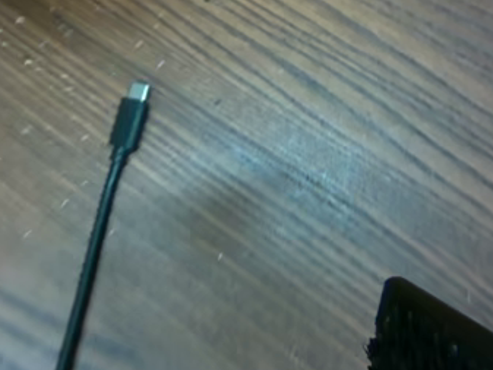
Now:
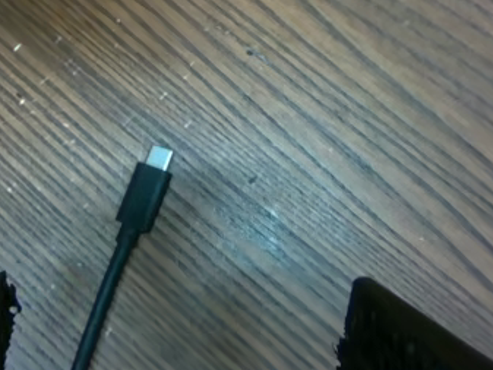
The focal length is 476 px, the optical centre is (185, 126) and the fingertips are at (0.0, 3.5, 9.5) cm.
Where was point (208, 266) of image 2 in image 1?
[187, 174]
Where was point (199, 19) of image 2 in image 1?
out of view
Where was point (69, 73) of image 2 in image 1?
[62, 35]
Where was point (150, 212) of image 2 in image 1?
[134, 134]
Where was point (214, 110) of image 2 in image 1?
[181, 50]
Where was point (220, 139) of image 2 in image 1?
[188, 73]
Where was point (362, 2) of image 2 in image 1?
out of view
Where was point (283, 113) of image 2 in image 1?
[238, 46]
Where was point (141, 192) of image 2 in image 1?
[125, 120]
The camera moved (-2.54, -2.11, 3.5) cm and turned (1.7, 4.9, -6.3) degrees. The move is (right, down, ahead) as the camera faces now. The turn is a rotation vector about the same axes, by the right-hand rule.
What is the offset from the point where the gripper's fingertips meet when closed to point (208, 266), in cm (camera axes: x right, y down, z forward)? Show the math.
In image 1: (187, 174)
Lens distortion: small
Corrected for the turn = (187, 174) rotated by (-1.7, -4.9, 6.3) degrees = (140, 186)
Shift in y = 186 - 266 = -80 px
Pixels from centre = 186 - 126 = 60 px
Depth = (focal length * move down - pixels from centre * move ahead) / shift = (476 * (-2.11) - 60 * 3.5) / (-80) = (-1004.36 - 210) / (-80) = -1214.36 / (-80) = 15.2 cm
Right of the camera = (x - centre x) * depth / focal length = (208 - 185) * 15.2 / 476 = 0.7 cm
Down from the camera = (y - centre y) * depth / focal length = (266 - 126) * 15.2 / 476 = 4.5 cm
From the fingertips = (right, down, depth) - fingertips = (0.7, 4.5, 15.2) - (0.0, 3.5, 9.5) = (0.7, 1.0, 5.7) cm
Would closing now pinch that exact spot? no
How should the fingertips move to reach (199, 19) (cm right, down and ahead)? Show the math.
In image 1: out of view, so can't triangulate
Depth ~ 17.0 cm
Right of the camera = (x - centre x) * depth / focal length = (199 - 185) * 17.0 / 476 = 0.5 cm
Down from the camera = (y - centre y) * depth / focal length = (19 - 126) * 17.0 / 476 = -3.8 cm
From the fingertips = (right, down, depth) - fingertips = (0.5, -3.8, 17.0) - (0.0, 3.5, 9.5) = (0.5, -7.3, 7.5) cm
Would closing now pinch that exact spot? no
